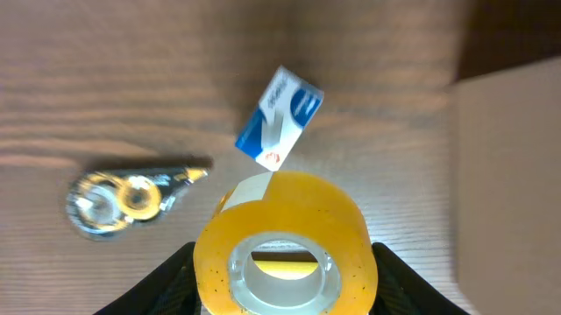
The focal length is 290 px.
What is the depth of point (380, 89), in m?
0.174
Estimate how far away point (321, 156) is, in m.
0.183
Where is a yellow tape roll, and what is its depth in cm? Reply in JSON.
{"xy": [287, 206], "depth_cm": 7.6}
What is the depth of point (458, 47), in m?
0.168
